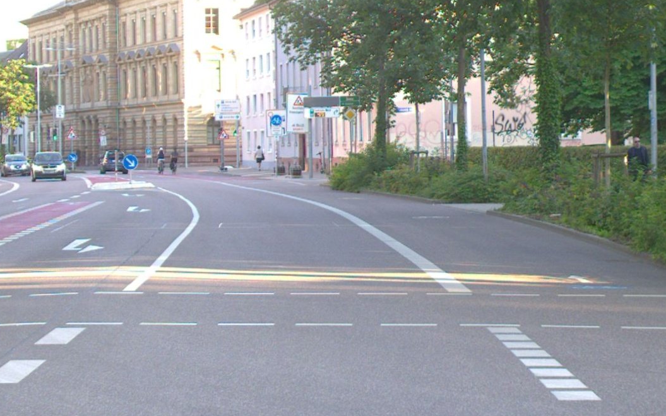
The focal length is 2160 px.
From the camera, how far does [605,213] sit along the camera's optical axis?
36.6 metres

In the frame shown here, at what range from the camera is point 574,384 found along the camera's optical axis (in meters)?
13.8

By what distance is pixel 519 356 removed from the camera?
1566cm

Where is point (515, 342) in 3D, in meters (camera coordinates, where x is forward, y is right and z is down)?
(16.83, 1.42, 1.04)

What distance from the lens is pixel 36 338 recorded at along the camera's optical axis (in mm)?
17206

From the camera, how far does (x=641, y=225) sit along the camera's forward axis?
33623mm

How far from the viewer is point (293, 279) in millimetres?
24698

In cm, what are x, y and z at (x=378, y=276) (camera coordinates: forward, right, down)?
(2543, 53, 80)

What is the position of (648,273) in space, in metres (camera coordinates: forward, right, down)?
(26.71, 3.90, 0.80)

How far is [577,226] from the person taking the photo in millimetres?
38253

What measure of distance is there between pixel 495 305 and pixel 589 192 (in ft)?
65.2

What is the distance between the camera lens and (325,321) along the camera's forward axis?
1895 cm

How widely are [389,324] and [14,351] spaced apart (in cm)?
379

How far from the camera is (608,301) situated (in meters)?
21.5

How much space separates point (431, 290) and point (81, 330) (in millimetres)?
5833
